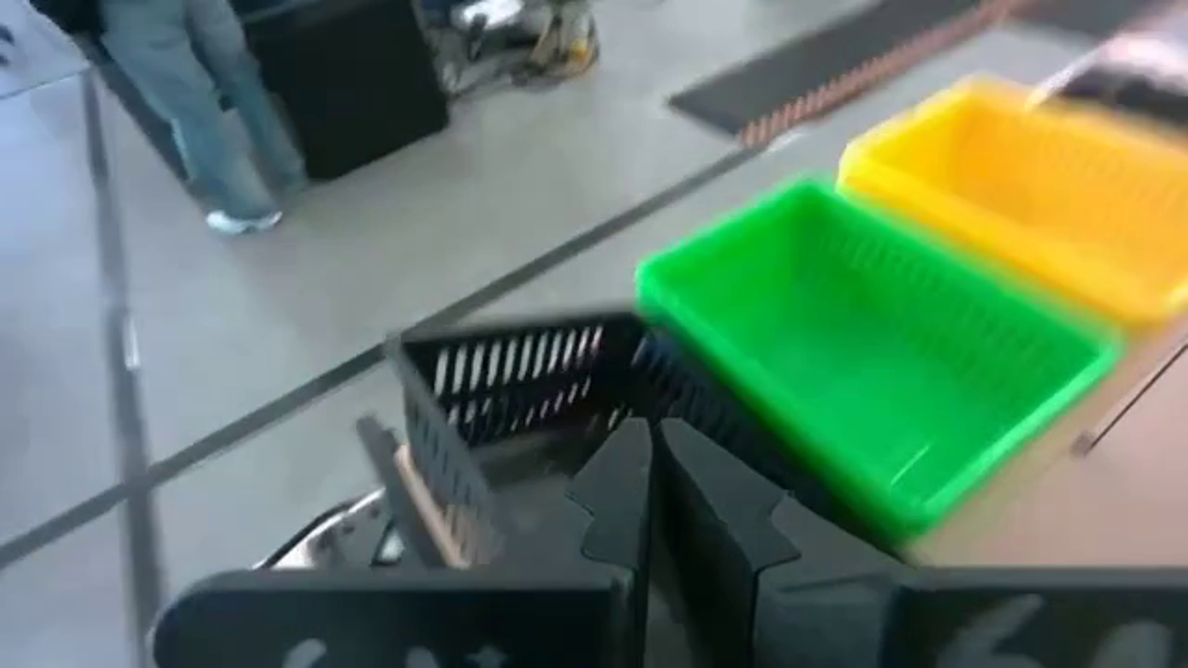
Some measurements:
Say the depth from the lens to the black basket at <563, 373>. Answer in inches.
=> Depth: 11.4 inches.
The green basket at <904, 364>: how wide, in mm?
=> Close to 159 millimetres.
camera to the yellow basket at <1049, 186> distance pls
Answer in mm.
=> 325 millimetres or so.
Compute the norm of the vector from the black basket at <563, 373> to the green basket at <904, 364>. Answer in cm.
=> 17.3 centimetres
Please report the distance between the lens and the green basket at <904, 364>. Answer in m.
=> The green basket at <904, 364> sits about 0.303 metres away.
